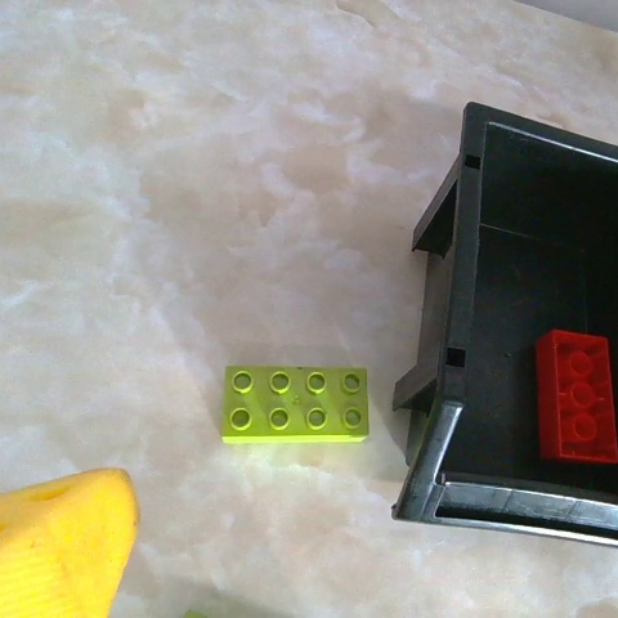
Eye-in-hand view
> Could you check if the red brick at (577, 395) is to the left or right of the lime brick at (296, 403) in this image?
Right
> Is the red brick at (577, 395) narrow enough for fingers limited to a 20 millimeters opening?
No
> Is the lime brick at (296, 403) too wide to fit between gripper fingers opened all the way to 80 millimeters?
No
